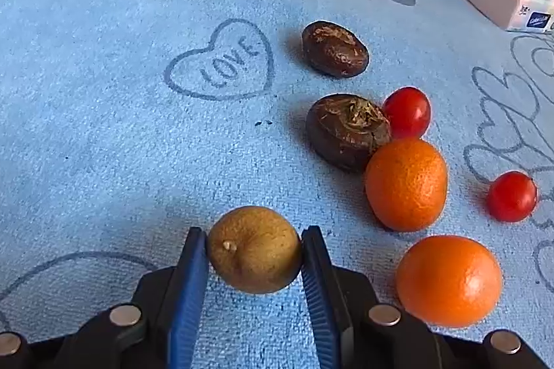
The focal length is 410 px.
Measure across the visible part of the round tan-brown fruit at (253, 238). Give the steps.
Physical span ≈ 2.6 cm
Endpoints: (253, 206), (253, 294)
Apparent span = 294 − 206 = 88 px
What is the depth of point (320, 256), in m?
0.10
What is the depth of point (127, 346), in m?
0.07
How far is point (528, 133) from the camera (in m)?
0.24
